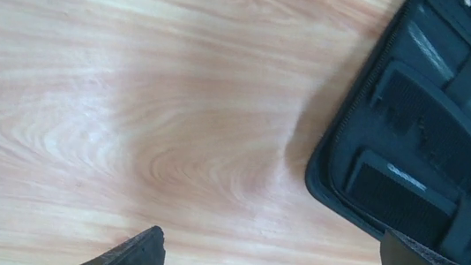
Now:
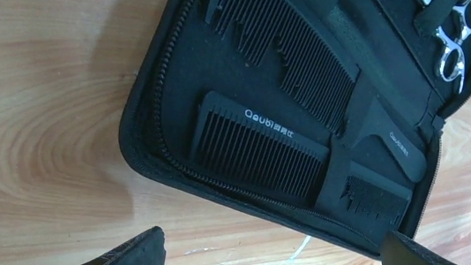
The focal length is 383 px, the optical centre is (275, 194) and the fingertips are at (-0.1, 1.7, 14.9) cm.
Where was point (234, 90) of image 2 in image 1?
[383, 150]
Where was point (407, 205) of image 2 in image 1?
out of view
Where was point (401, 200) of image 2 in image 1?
out of view
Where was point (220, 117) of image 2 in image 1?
[371, 167]
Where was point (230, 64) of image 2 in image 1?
[383, 133]
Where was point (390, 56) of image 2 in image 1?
out of view
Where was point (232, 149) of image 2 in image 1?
[377, 191]
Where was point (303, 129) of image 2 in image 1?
[435, 186]
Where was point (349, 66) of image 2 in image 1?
out of view
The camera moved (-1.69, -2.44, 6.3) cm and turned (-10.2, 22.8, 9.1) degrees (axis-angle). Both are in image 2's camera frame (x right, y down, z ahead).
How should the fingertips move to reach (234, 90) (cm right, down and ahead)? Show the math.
Same point in image 1: (383, 150)
Lens distortion: small
With the camera's turn undone = (383, 150) rotated by (10.2, -22.8, -9.1) degrees = (215, 76)
Parallax in x = 215 − 234 = -19 px
Pixels from centre = 215 − 275 = -60 px
Depth = (focal length × move right − pixels from centre × move ahead) ÷ parallax = (383 × (-1.69) − (-60) × 6.3) ÷ (-19) = (-647.27 − (-378)) ÷ (-19) = -269.27 ÷ (-19) = 14.2 cm
Right of the camera = (x − centre x) × depth ÷ focal length = (234 − 275) × 14.2 ÷ 383 = -1.5 cm
Down from the camera = (y − centre y) × depth ÷ focal length = (90 − 194) × 14.2 ÷ 383 = -3.9 cm
From the fingertips = (right, down, depth) − fingertips = (-1.5, -3.9, 14.2) − (-0.1, 1.7, 14.9) = (-1.4, -5.6, -0.7) cm
Is that point where the fingertips would close? no
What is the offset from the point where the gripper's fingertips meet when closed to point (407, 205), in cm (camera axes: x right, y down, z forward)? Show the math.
Same point in image 1: out of view, so can't triangulate
Depth by eye ≈ 27.1 cm
Right of the camera = (x − centre x) × depth ÷ focal length = (407 − 275) × 27.1 ÷ 383 = 9.3 cm
Down from the camera = (y − centre y) × depth ÷ focal length = (205 − 194) × 27.1 ÷ 383 = 0.8 cm
From the fingertips = (right, down, depth) − fingertips = (9.3, 0.8, 27.1) − (-0.1, 1.7, 14.9) = (9.4, -0.9, 12.2) cm
Is that point where the fingertips would close? no
